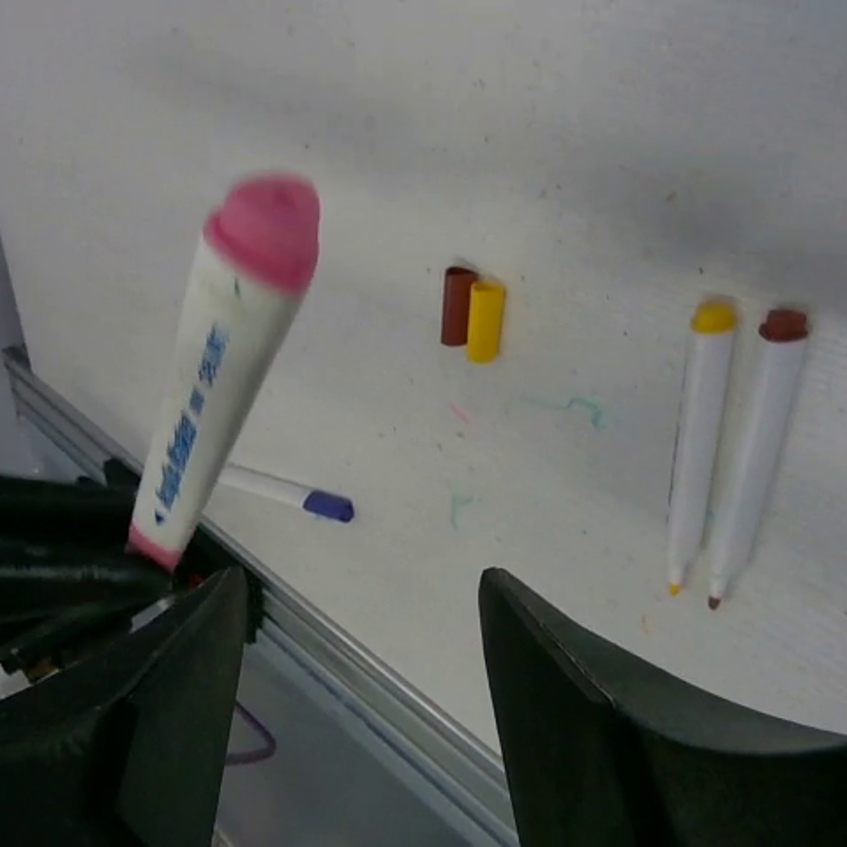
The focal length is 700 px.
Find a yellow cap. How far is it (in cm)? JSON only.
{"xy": [486, 304], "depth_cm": 26.5}
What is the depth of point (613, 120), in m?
0.215
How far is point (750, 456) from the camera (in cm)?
22.0
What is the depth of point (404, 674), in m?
0.425
